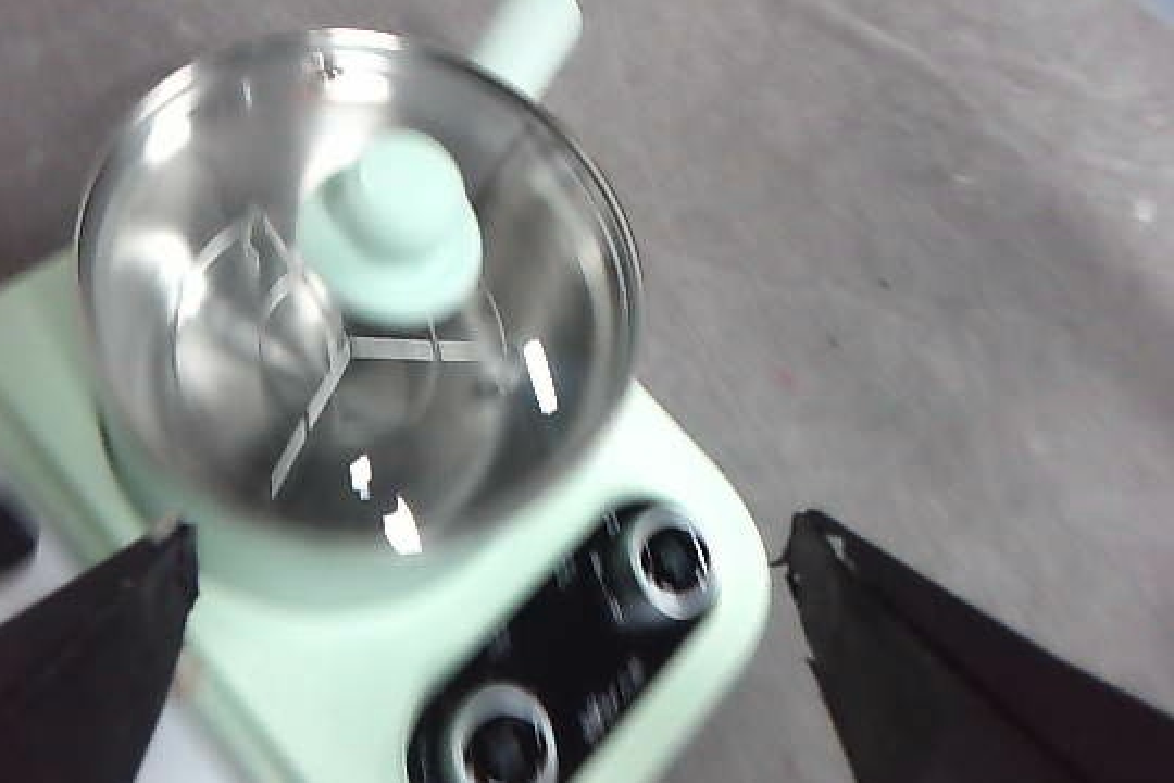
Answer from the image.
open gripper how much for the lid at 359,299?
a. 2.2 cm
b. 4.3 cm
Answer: b
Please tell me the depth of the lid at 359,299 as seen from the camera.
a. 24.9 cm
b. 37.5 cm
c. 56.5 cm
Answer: a
